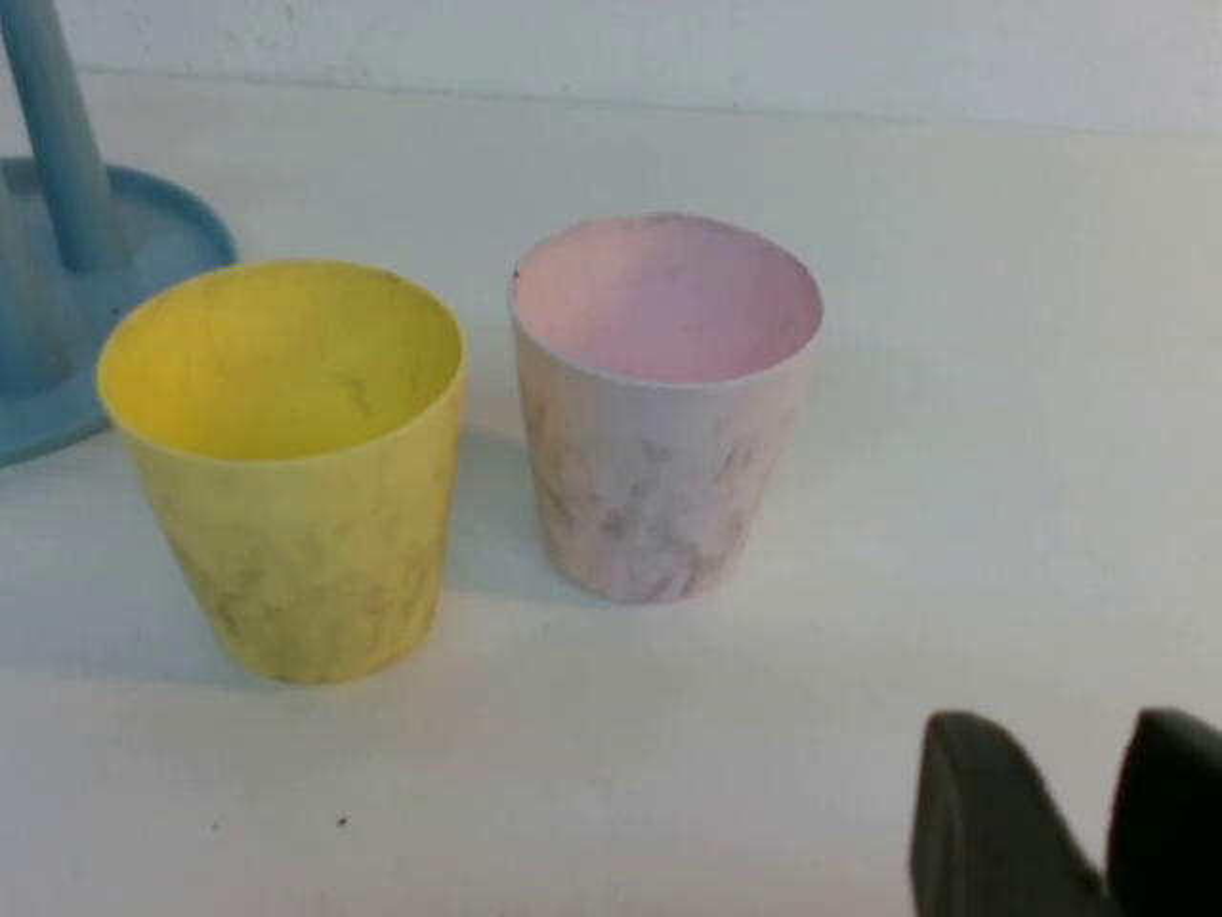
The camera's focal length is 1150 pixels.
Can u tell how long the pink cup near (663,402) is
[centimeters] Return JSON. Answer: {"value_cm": 10.0}
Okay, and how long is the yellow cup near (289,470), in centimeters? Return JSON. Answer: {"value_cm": 10.2}
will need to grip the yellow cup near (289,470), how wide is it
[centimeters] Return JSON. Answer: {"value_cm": 6.9}
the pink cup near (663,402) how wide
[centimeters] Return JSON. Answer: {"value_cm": 6.7}
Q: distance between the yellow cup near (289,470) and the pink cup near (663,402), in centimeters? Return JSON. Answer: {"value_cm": 8.0}
